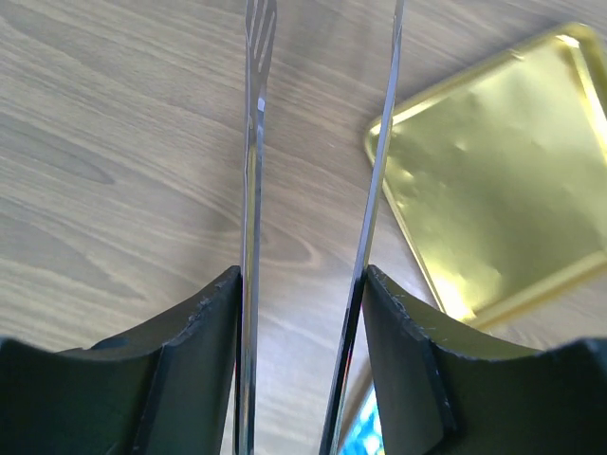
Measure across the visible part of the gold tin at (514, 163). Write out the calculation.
True size ~ 18.1 cm
Endpoints: (468, 70), (573, 283)
Apparent size = sqrt((573 - 468)**2 + (283 - 70)**2) = 237 px
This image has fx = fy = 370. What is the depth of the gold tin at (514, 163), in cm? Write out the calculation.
Distance from the camera = focal length * true size / apparent size = 370 * 18.1 / 237 = 28.3 cm
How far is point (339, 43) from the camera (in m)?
0.257
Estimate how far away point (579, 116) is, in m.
0.269
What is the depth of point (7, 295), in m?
0.271
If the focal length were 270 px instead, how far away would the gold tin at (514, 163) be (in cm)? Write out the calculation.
Distance from the camera = focal length * true size / apparent size = 270 * 18.1 / 237 = 20.6 cm
